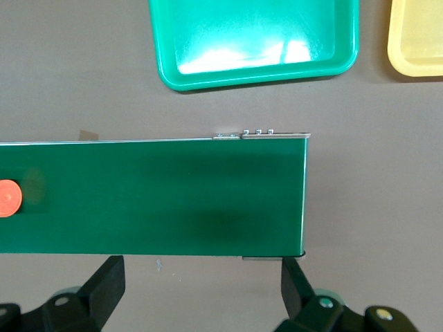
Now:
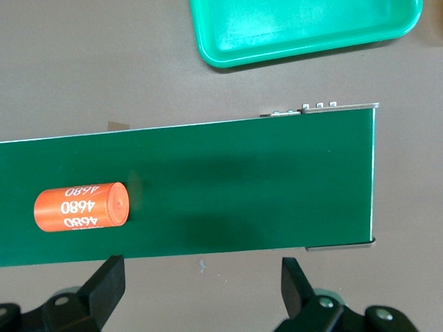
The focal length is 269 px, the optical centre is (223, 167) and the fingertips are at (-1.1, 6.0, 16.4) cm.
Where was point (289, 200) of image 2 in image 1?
[229, 213]
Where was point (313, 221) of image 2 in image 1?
[250, 234]
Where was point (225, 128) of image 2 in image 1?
[178, 145]
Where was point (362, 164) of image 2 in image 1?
[294, 187]
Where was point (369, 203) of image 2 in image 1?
[300, 221]
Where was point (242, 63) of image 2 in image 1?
[198, 88]
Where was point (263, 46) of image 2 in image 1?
[219, 73]
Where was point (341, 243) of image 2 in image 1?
[273, 255]
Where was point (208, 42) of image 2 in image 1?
[168, 67]
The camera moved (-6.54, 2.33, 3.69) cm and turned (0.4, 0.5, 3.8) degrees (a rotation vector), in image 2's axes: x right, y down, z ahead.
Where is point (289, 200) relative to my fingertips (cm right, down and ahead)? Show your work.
Match in image 1: (229, 213)
Lens distortion: small
Corrected for the turn = (229, 213) rotated by (-0.4, -0.5, -3.8) degrees = (230, 215)
Disparity in x = 230 - 289 = -59 px
Pixels from centre = 230 - 223 = 7 px
Depth = (focal length · move right - pixels from centre · move ahead) / disparity = (269 · (-6.54) - 7 · 3.69) / (-59) = (-1759.26 - 25.83) / (-59) = -1785.09 / (-59) = 30.3 cm
Right of the camera = (x - centre x) · depth / focal length = (289 - 223) · 30.3 / 269 = 7.4 cm
Down from the camera = (y - centre y) · depth / focal length = (200 - 167) · 30.3 / 269 = 3.7 cm
Offset = (right, down, depth) - fingertips = (7.4, 3.7, 30.3) - (-1.1, 6.0, 16.4) = (8.5, -2.3, 13.9) cm
Would closing now pinch that exact spot? no
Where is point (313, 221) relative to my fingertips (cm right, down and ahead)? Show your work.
Match in image 1: (250, 234)
Lens distortion: small
Corrected for the turn = (250, 234) rotated by (-0.4, -0.5, -3.8) degrees = (252, 234)
Disparity in x = 252 - 313 = -61 px
Pixels from centre = 252 - 223 = 29 px
Depth = (focal length · move right - pixels from centre · move ahead) / disparity = (269 · (-6.54) - 29 · 3.69) / (-61) = (-1759.26 - 107.01) / (-61) = -1866.27 / (-61) = 30.6 cm
Right of the camera ≈ 10.4 cm
Down from the camera ≈ 6.3 cm
Offset = (right, down, depth) - fingertips = (10.4, 6.3, 30.6) - (-1.1, 6.0, 16.4) = (11.5, 0.3, 14.2) cm
Would closing now pinch that exact spot? no
